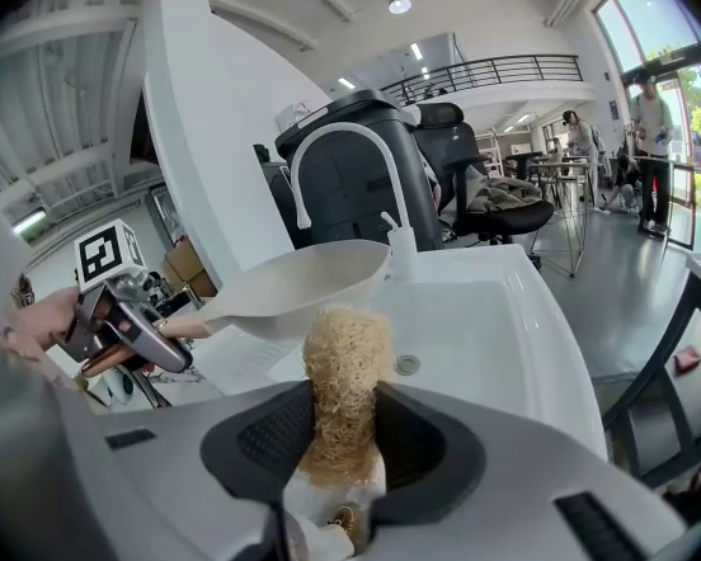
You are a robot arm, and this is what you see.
Please report the distance between the lens and the drain @ (407, 364). Tell me briefly.
Looks like 0.246 m.
How far away does the white faucet @ (299, 189) sit from the point where this was shot? Tell me briefly.
About 0.370 m.
Okay, how far behind the tan loofah scrubber @ (344, 375) does pixel (414, 194) sit? Tell me briefly.
Estimated 0.580 m.
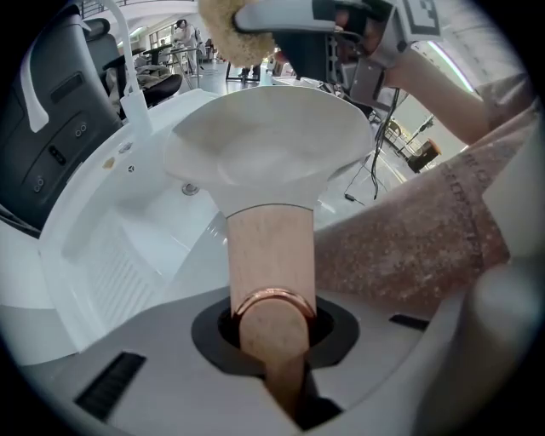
Please report the distance between the lens and pixel (368, 186). Tell me briefly.
Looks like 1.624 m.
How far away does pixel (333, 211) sit from the point where this was shot? Tell me briefly.
About 1.282 m.
Okay, how far behind pixel (191, 291) does pixel (351, 203) sit? Tell me briefly.
Estimated 1.253 m.
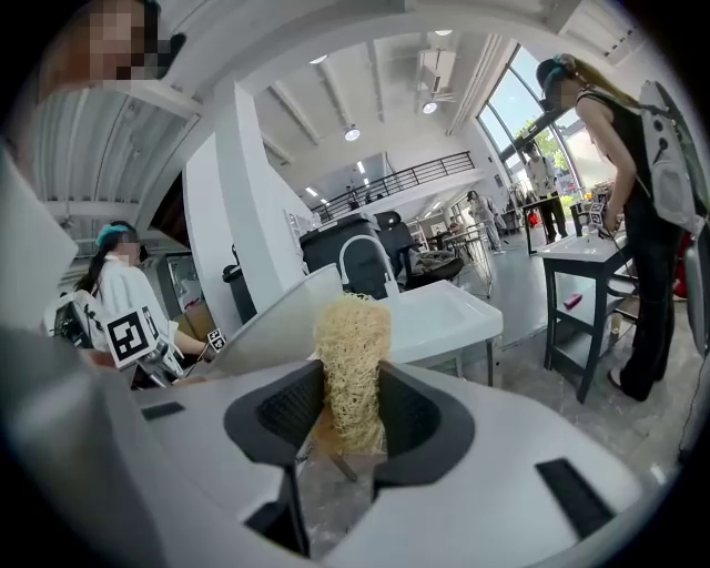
Please report the distance between the lens and the scrubber @ (351, 361). Tell me briefly.
Looks like 0.087 m.
How far away does pixel (345, 193) sit from the point where this was shot? Tell me briefly.
About 6.224 m.
Okay, how far behind pixel (225, 320) does pixel (449, 193) sit? Tell me briefly.
Estimated 3.849 m.
